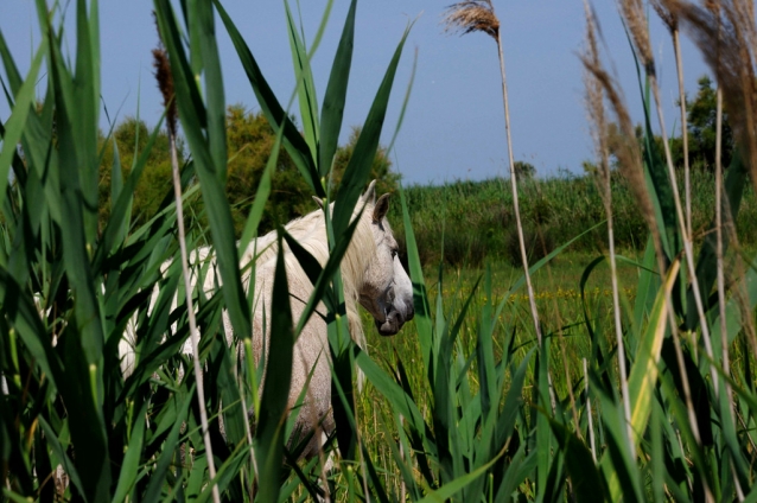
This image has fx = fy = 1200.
At what distance from the camera does the green leaf at 364,148 appear? [centimeters]

244

Estimate the camera's range to pixel 44,352. [centimeters]

212

Where along the depth axis is the dry reed head at 618,138, counting from the camera? [centimeters]

211

